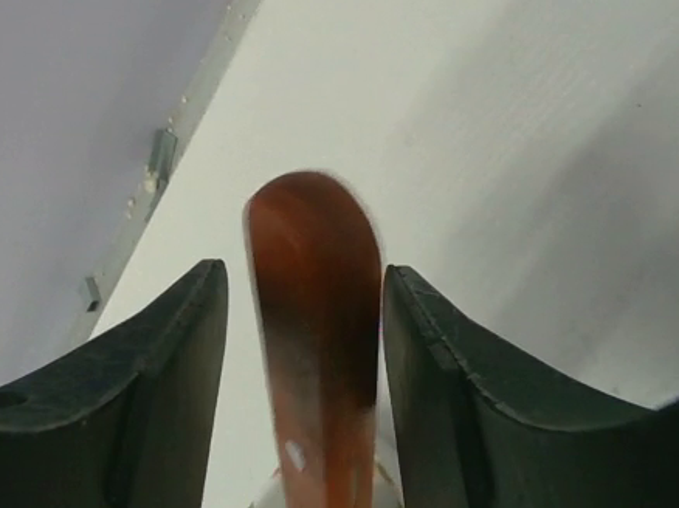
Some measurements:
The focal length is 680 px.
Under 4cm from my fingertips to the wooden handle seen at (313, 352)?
yes

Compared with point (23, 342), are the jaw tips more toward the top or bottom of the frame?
top

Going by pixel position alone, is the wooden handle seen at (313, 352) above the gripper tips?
no

